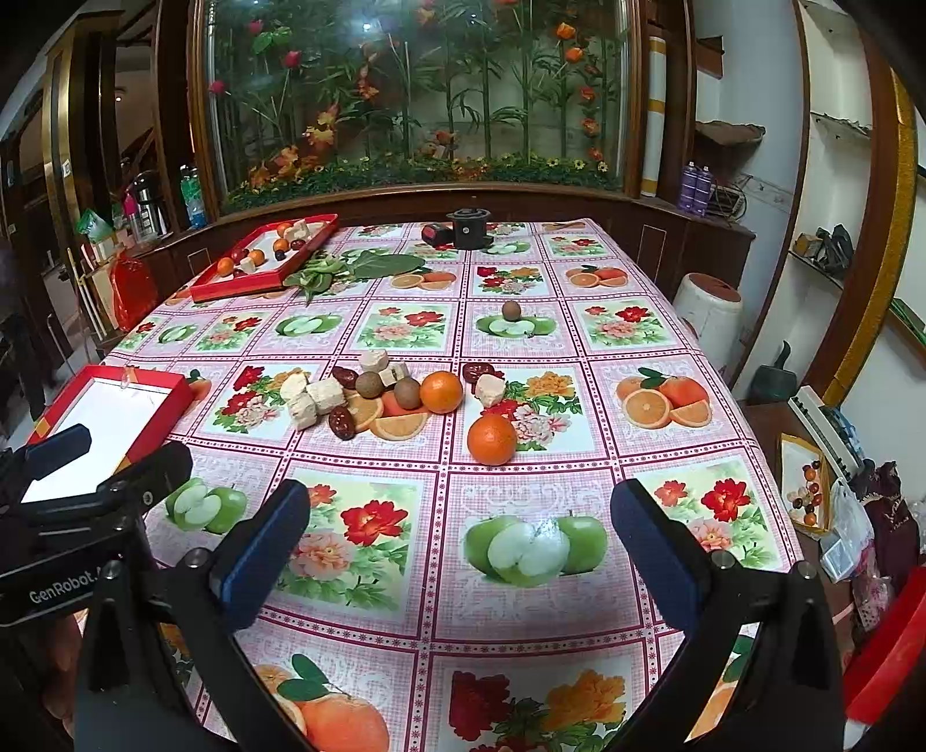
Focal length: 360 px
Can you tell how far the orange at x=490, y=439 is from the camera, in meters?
~0.214 m
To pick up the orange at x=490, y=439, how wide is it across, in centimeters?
~3.1 cm
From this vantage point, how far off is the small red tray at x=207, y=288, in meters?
~0.435 m
